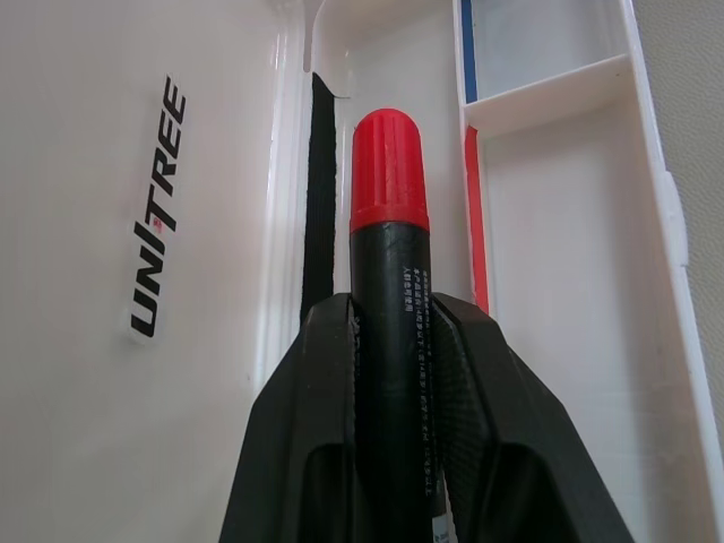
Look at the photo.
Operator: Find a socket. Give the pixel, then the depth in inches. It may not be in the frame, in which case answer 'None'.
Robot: None
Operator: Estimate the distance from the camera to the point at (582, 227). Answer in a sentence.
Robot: Seen from the camera, the point at (582, 227) lies at a depth of 4.2 inches.
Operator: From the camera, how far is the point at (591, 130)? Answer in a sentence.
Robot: From the viewpoint of this photo, the point at (591, 130) is 4.4 inches away.
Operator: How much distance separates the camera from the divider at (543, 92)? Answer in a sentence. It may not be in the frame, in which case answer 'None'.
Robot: Seen from the camera, the divider at (543, 92) lies at a depth of 4.3 inches.
